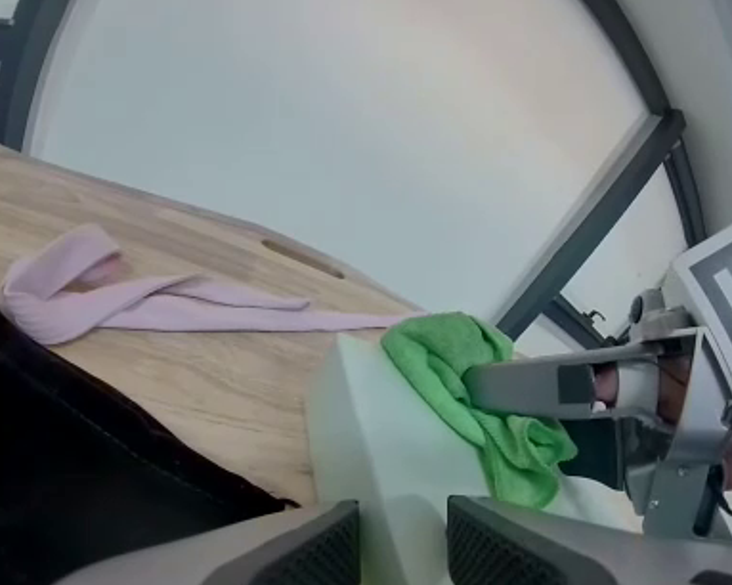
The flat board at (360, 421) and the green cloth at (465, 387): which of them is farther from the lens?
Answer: The green cloth, by depth.
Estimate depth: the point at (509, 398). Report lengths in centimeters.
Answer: Around 13.4 cm.
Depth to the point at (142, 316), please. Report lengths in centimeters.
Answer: Somewhere near 16.9 cm.
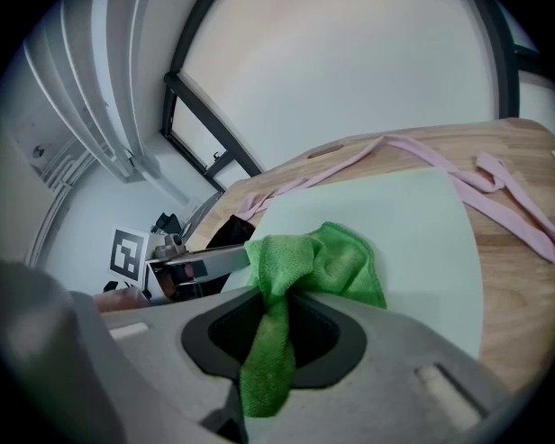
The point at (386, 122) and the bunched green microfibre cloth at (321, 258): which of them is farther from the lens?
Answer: The point at (386, 122), by depth.
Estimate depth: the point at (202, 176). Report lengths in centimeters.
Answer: Around 168.6 cm.
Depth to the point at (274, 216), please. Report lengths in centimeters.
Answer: Somewhere near 20.4 cm.
